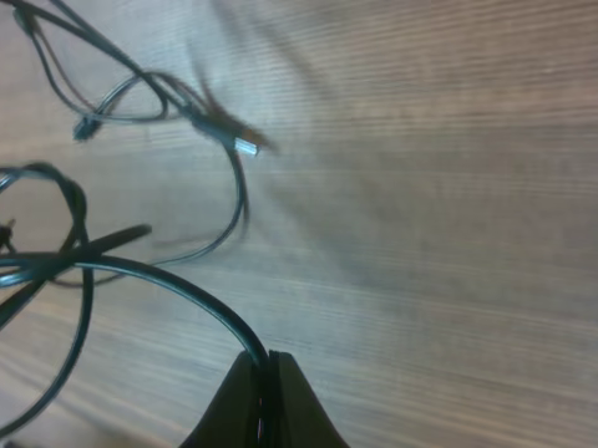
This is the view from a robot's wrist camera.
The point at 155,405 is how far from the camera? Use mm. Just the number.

324

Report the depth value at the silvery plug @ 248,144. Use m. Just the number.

0.225

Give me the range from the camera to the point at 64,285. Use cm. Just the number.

33.6

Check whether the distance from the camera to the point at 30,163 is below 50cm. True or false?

true

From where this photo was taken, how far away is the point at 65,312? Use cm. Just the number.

34.6

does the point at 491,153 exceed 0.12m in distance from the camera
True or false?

true

